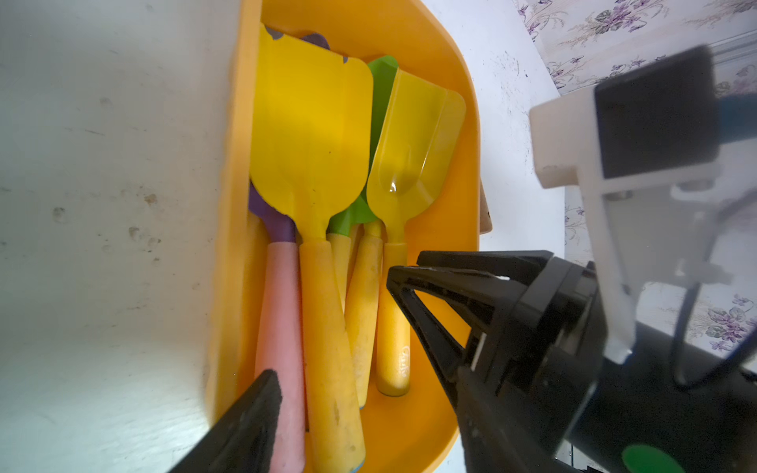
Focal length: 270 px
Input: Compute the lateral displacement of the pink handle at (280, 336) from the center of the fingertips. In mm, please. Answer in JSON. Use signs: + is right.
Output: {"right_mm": -47}
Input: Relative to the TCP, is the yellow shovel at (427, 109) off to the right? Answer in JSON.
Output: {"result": true}
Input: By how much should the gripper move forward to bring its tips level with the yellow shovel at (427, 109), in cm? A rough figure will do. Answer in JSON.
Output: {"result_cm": 14}
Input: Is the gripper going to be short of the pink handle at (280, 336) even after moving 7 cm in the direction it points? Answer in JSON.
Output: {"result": false}
